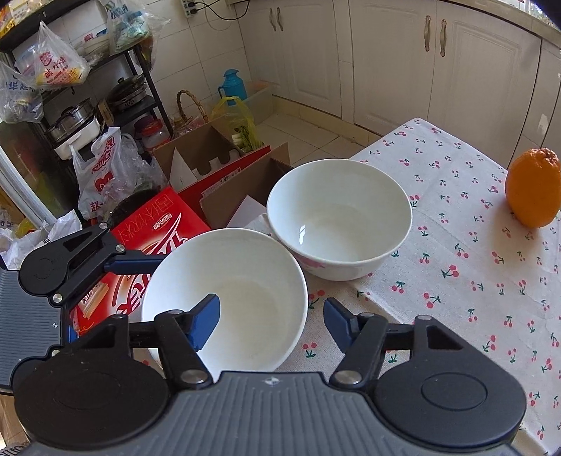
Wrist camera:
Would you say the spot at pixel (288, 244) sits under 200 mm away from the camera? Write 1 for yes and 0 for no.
1
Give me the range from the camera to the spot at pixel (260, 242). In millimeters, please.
170 mm
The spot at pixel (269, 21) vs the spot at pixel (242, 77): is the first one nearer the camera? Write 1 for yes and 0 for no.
1
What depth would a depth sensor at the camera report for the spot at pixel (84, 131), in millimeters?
822 mm
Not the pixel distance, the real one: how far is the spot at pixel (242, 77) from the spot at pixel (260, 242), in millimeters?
1722 mm
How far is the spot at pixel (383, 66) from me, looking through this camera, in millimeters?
792 mm
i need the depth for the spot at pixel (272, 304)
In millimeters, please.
167 mm
